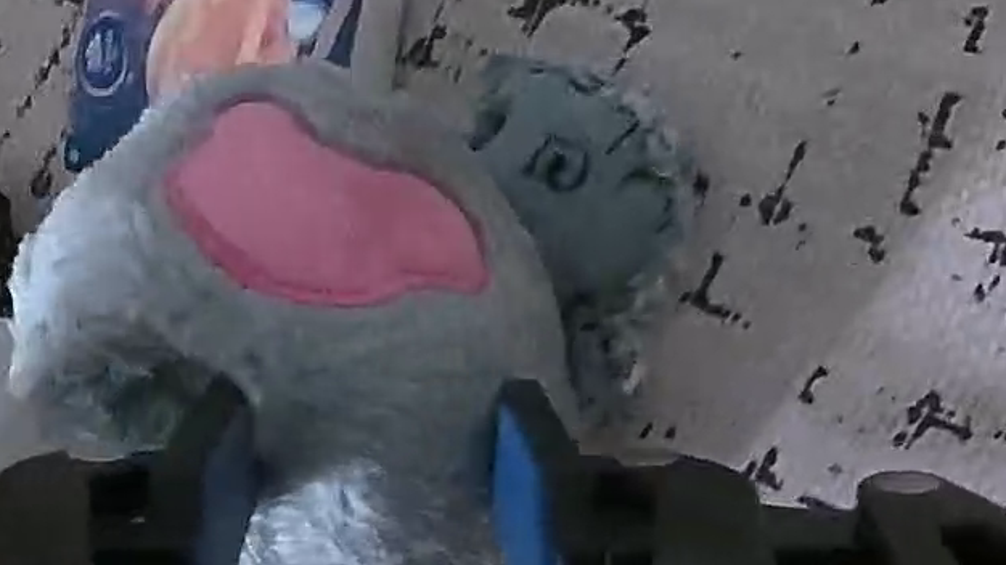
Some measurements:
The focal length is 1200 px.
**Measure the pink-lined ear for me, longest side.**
0.037 m

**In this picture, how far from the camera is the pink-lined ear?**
0.145 m

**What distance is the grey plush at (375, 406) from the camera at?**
0.132 m

